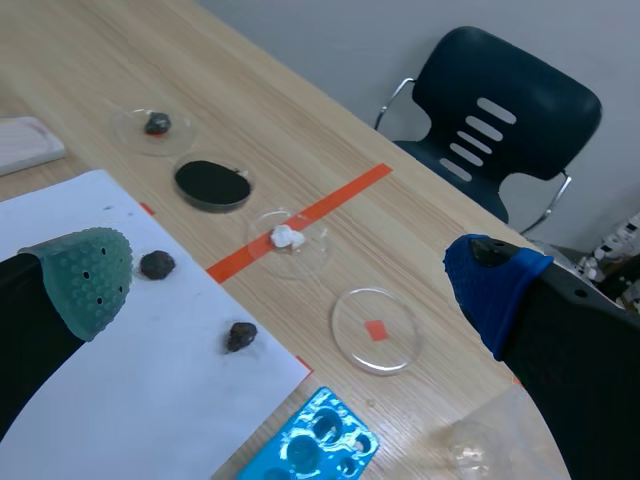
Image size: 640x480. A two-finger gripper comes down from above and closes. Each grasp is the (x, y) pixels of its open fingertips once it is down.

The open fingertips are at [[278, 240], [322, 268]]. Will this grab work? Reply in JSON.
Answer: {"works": false, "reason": "finger_hits_object"}

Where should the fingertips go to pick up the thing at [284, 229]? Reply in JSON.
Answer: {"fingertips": [[264, 237], [307, 242]]}

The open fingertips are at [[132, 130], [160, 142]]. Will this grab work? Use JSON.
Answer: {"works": false, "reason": "misses"}

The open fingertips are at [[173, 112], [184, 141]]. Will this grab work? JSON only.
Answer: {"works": false, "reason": "misses"}

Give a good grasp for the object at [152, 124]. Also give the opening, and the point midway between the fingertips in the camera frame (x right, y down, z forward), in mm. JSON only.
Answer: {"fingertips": [[141, 120], [175, 133]], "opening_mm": 42, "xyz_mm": [-202, -134, 470]}

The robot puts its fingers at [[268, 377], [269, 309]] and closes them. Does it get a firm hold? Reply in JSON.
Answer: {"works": false, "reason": "misses"}

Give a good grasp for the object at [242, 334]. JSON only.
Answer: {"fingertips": [[215, 333], [265, 347]]}

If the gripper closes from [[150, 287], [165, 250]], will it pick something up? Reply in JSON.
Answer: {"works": true}

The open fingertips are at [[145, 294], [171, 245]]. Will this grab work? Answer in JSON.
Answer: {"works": true}

